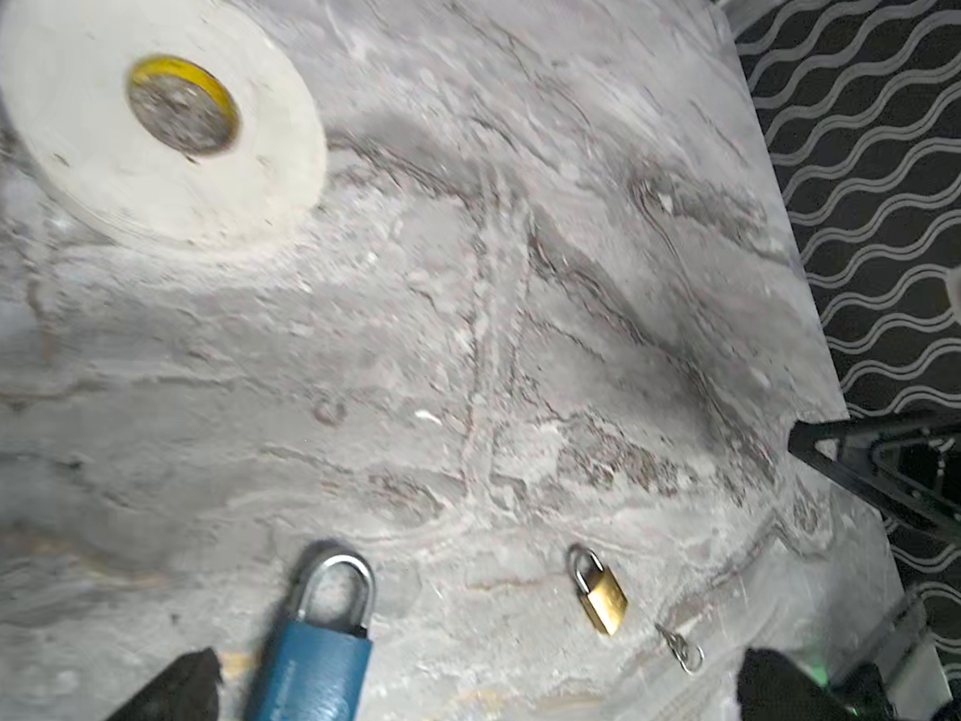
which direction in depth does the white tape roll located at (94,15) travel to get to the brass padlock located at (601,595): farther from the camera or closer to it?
Farther
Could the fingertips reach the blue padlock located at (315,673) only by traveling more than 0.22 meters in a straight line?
No
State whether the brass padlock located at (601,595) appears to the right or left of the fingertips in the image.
Right
